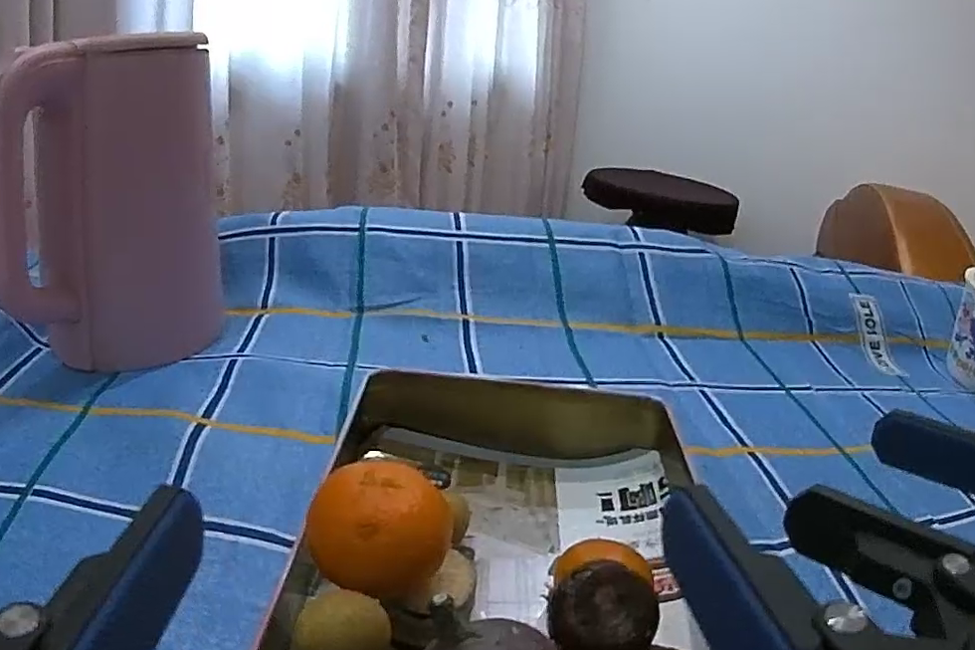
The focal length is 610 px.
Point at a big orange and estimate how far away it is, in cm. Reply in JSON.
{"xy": [380, 526], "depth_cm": 17.3}
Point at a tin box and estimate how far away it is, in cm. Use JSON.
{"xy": [517, 401], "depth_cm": 29.4}
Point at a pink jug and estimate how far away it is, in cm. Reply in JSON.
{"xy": [109, 197], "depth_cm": 32.5}
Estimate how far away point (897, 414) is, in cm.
15.2
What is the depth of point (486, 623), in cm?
16.3
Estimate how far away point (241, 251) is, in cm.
49.1
